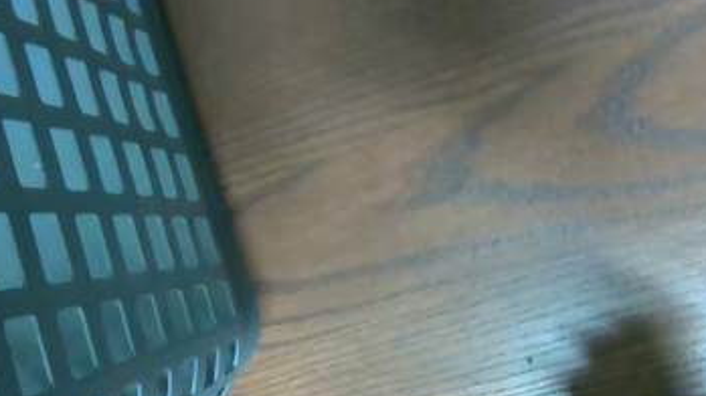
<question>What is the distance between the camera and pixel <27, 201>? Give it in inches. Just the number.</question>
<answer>9.2</answer>
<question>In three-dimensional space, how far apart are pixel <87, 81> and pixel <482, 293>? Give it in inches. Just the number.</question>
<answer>8.6</answer>
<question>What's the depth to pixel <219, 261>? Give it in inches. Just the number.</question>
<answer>14.3</answer>
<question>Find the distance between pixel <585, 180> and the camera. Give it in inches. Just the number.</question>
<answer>13.2</answer>
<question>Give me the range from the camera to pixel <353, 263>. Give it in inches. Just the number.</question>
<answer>14.8</answer>
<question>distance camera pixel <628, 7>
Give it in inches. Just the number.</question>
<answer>13.0</answer>
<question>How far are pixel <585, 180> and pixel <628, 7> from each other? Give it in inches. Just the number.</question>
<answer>3.6</answer>
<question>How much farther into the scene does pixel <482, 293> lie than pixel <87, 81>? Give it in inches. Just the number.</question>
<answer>2.1</answer>
